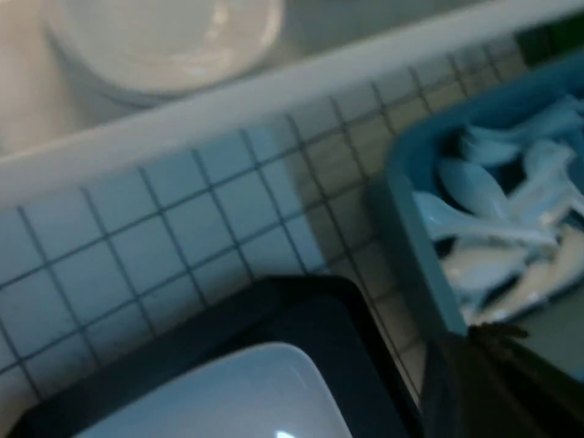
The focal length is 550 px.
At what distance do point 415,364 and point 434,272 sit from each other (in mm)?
122

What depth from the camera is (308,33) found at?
0.42m

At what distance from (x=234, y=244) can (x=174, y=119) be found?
0.553 ft

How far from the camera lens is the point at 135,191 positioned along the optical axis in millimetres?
366

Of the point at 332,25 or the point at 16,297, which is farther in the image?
the point at 332,25

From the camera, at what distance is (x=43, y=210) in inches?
13.51

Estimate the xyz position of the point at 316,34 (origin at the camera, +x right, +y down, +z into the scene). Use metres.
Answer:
(0.018, -0.140, 0.424)

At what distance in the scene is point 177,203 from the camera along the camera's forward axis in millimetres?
377

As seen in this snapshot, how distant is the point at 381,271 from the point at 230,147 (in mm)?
153

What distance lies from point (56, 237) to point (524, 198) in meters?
0.36

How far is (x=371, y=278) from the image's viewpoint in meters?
0.43

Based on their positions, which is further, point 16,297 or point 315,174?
point 315,174

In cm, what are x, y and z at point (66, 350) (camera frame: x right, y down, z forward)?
(-14.3, 8.4, 34.3)

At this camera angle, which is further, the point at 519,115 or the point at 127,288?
the point at 519,115

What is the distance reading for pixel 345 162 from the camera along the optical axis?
0.43m

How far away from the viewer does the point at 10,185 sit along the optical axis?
20.9 cm

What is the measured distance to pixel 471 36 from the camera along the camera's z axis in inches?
11.98
